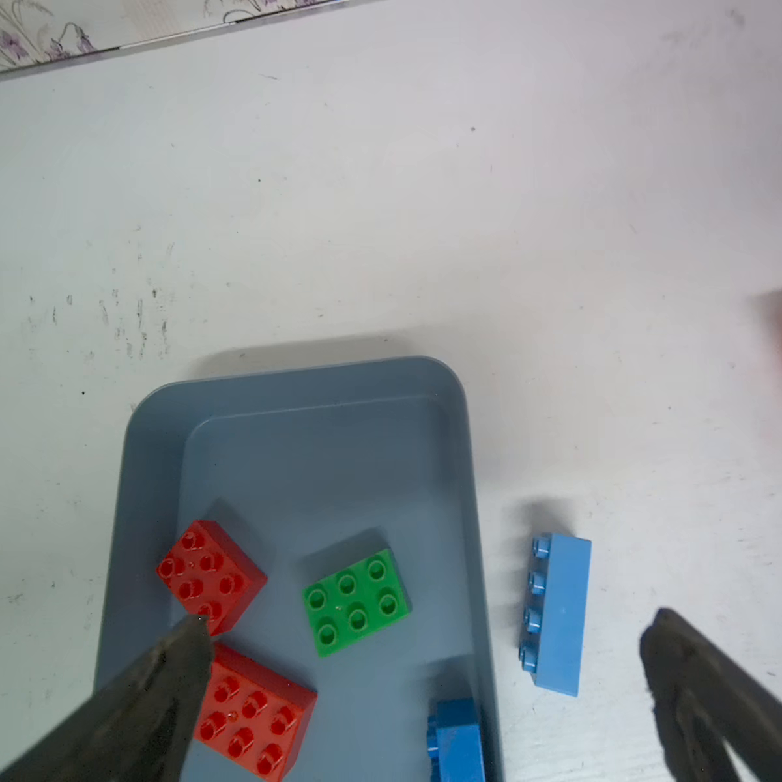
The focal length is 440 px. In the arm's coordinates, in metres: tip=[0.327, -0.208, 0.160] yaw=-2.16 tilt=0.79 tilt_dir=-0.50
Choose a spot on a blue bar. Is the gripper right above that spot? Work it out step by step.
Blue bar: pixel (554, 613)
Going straight down, the gripper lands at: (457, 575)
Error right in the image ≈ 0.046 m
Error up in the image ≈ -0.014 m
Image right, in the arm's axes = (cos(yaw), sin(yaw)) = (cos(-2.16), sin(-2.16)) = (-0.556, -0.831)
Image up, in the arm's axes = (-sin(yaw), cos(yaw)) = (0.831, -0.556)
Move = error right * image right + error up * image up = 0.046 * (-0.556, -0.831) + (-0.014) * (0.831, -0.556) = (-0.037, -0.030) m
Goal = tip + move = (0.327, -0.208) + (-0.037, -0.030) = (0.290, -0.238) m
Distance to move = sqrt((-0.037)^2 + (-0.030)^2) = 0.048 m
Lined up (within 0.02 m)? 0.048 >= 0.02, so no
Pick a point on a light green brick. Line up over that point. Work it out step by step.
Light green brick: pixel (355, 601)
Going straight down, the gripper lands at: (457, 575)
Error right in the image ≈ -0.051 m
Error up in the image ≈ -0.010 m
Image right, in the arm's axes = (cos(yaw), sin(yaw)) = (cos(-2.16), sin(-2.16)) = (-0.556, -0.831)
Image up, in the arm's axes = (-sin(yaw), cos(yaw)) = (0.831, -0.556)
Move = error right * image right + error up * image up = -0.051 * (-0.556, -0.831) + (-0.010) * (0.831, -0.556) = (0.020, 0.048) m
Goal = tip + move = (0.327, -0.208) + (0.020, 0.048) = (0.347, -0.160) m
Distance to move = sqrt(0.020^2 + 0.048^2) = 0.052 m
Lined up before moving (within 0.02 m)? 0.052 >= 0.02, so no
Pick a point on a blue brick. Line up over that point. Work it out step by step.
Blue brick: pixel (456, 741)
Going straight down, the gripper lands at: (457, 575)
Error right in the image ≈ -0.001 m
Error up in the image ≈ -0.062 m
Image right, in the arm's axes = (cos(yaw), sin(yaw)) = (cos(-2.16), sin(-2.16)) = (-0.556, -0.831)
Image up, in the arm's axes = (-sin(yaw), cos(yaw)) = (0.831, -0.556)
Move = error right * image right + error up * image up = -0.001 * (-0.556, -0.831) + (-0.062) * (0.831, -0.556) = (-0.051, 0.035) m
Goal = tip + move = (0.327, -0.208) + (-0.051, 0.035) = (0.276, -0.173) m
Distance to move = sqrt((-0.051)^2 + 0.035^2) = 0.062 m
Lined up before moving (within 0.02 m)? 0.062 >= 0.02, so no
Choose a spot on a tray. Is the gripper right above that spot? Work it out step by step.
Tray: pixel (287, 406)
Going straight down, the gripper lands at: (457, 575)
Error right in the image ≈ -0.104 m
Error up in the image ≈ 0.093 m
Image right, in the arm's axes = (cos(yaw), sin(yaw)) = (cos(-2.16), sin(-2.16)) = (-0.556, -0.831)
Image up, in the arm's axes = (-sin(yaw), cos(yaw)) = (0.831, -0.556)
Move = error right * image right + error up * image up = -0.104 * (-0.556, -0.831) + 0.093 * (0.831, -0.556) = (0.135, 0.035) m
Goal = tip + move = (0.327, -0.208) + (0.135, 0.035) = (0.462, -0.173) m
Distance to move = sqrt(0.135^2 + 0.035^2) = 0.139 m
Lined up (within 0.02 m)? 0.139 >= 0.02, so no
